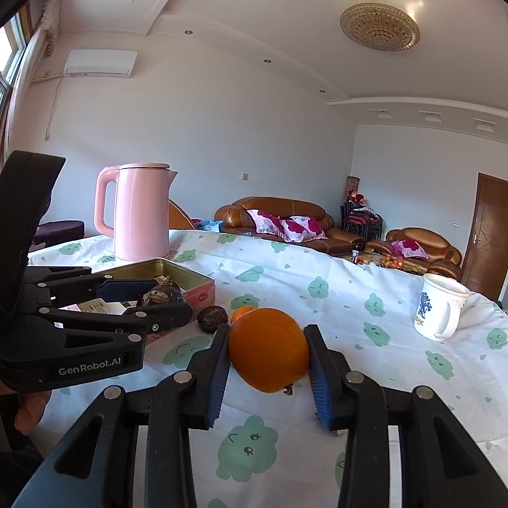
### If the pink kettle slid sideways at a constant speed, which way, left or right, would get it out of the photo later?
right

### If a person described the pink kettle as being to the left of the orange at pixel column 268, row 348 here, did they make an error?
no

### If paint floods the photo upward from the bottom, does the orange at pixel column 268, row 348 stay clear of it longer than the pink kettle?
no

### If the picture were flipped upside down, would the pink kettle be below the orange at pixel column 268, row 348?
yes

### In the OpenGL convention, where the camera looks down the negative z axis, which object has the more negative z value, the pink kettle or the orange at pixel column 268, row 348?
the pink kettle

